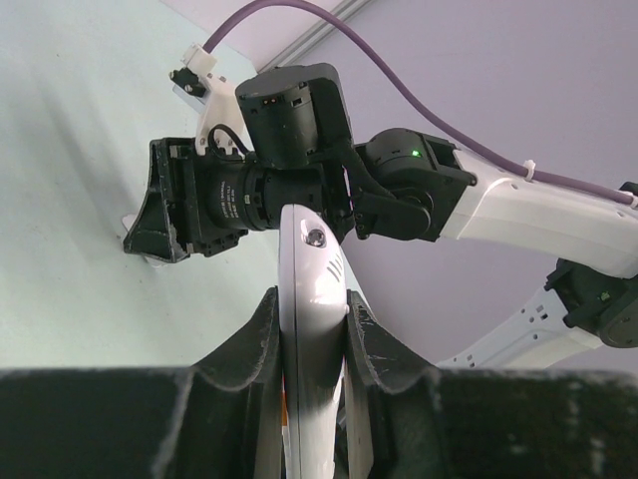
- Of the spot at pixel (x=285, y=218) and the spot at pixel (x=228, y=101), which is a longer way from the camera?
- The spot at pixel (x=228, y=101)
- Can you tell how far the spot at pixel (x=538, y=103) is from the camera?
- 73.1 cm
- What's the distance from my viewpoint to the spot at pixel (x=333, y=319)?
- 10.5 cm
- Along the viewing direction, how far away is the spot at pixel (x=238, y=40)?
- 82.4 cm
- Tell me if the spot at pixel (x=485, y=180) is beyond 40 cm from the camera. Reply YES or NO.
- NO
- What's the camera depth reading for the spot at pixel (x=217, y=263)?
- 46.4 cm
